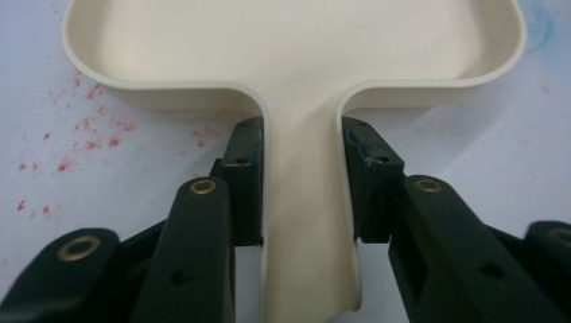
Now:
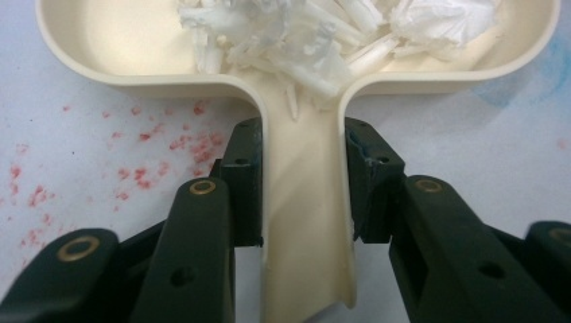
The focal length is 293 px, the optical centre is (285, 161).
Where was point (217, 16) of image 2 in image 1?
out of view
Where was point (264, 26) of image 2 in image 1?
out of view
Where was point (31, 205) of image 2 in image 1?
[89, 98]
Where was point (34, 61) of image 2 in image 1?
out of view
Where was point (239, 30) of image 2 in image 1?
out of view
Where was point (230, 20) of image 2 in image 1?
out of view
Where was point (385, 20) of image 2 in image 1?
out of view
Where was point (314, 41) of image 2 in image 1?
out of view
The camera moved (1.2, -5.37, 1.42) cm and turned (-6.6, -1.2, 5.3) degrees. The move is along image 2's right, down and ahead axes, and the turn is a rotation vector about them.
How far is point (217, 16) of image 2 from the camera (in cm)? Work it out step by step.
Match in image 1: out of view, so can't triangulate
Depth ≈ 9.2 cm
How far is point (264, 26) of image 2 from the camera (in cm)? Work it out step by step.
Match in image 1: out of view, so can't triangulate
Depth ≈ 9.2 cm
